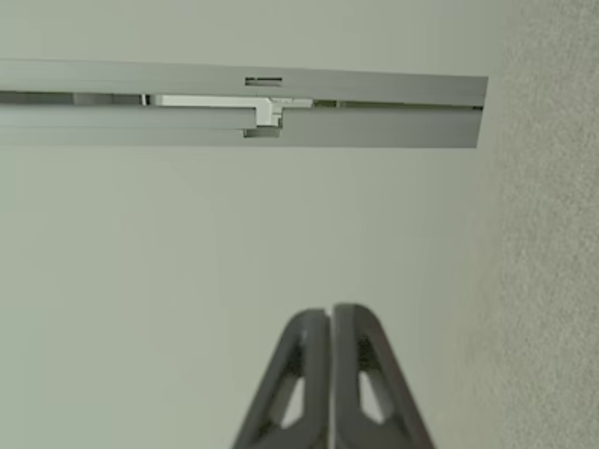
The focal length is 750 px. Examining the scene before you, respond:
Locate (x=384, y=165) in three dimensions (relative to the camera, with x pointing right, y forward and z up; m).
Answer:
(0.089, 0.781, 0.060)

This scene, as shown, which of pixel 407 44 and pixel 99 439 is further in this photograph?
pixel 99 439

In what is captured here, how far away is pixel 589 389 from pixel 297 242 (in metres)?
0.56

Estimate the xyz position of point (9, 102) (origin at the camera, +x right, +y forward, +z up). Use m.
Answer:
(-0.279, 0.730, 0.117)

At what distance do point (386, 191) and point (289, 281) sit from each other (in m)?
0.15

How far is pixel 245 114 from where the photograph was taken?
2.460 ft

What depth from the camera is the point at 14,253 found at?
2.612 ft

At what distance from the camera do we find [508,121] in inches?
14.42

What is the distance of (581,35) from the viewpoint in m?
0.28

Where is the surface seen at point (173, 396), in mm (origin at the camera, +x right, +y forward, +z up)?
(-155, 909, -213)

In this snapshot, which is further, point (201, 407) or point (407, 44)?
point (201, 407)

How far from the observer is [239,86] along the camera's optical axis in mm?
734

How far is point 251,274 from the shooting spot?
32.78 inches

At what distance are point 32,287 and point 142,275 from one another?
121 mm

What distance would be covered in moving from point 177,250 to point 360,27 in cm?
30.1

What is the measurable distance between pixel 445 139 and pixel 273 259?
0.736 ft

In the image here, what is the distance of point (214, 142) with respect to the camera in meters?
0.76

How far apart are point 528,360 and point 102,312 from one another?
614 mm

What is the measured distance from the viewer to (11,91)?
73.1cm

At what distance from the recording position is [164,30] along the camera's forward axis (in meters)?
0.70
